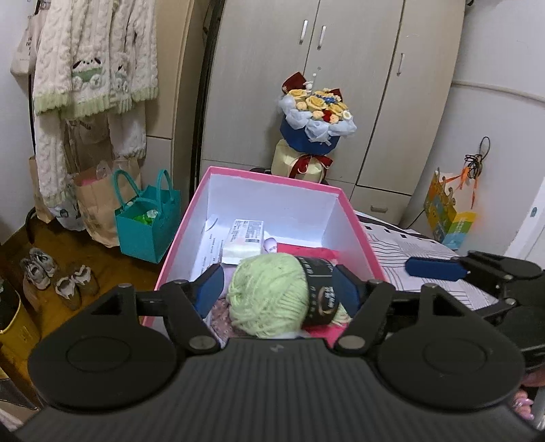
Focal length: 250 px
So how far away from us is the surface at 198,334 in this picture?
6.4 cm
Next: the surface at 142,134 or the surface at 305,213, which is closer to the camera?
the surface at 305,213
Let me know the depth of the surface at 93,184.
80.1 cm
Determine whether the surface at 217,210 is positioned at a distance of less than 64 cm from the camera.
yes
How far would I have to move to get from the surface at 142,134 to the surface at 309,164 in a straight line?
78.6 cm
